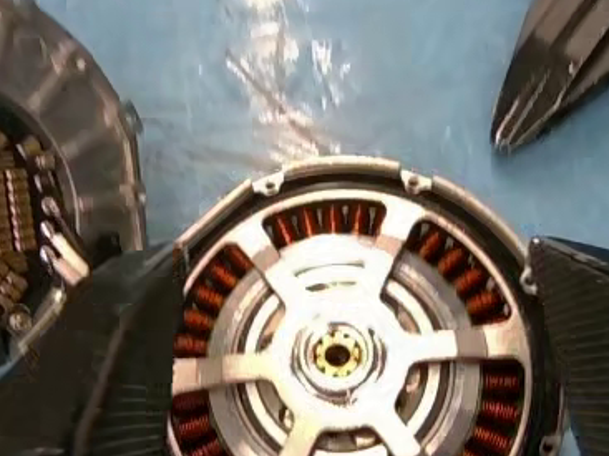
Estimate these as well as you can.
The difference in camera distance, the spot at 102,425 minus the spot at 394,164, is -3 in.
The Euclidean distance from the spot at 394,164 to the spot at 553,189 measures 3 in.
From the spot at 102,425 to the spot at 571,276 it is 3 in.
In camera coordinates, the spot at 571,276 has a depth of 4 in.
